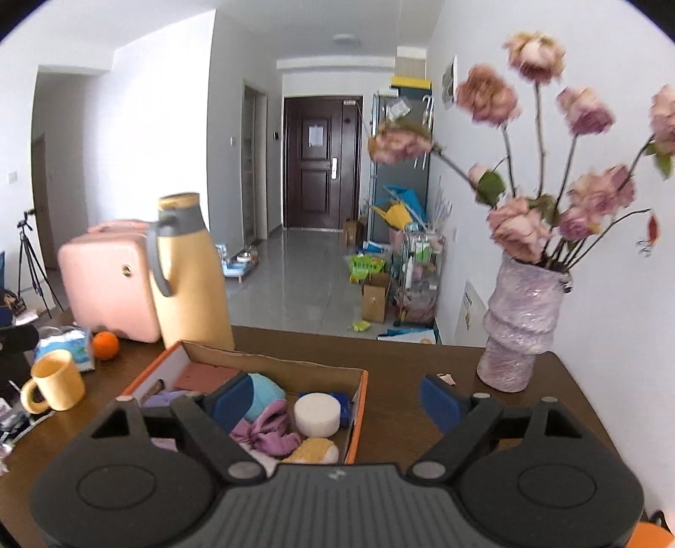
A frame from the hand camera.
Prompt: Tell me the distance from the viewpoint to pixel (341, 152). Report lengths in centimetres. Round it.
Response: 428 cm

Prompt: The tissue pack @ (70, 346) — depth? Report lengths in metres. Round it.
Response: 0.46 m

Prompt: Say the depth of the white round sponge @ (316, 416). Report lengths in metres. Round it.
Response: 0.38 m

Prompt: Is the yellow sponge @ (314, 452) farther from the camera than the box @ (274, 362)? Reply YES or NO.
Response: NO

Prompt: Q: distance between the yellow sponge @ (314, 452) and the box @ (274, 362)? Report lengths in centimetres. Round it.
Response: 18 cm

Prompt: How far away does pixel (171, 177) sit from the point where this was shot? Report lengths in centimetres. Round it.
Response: 249 cm

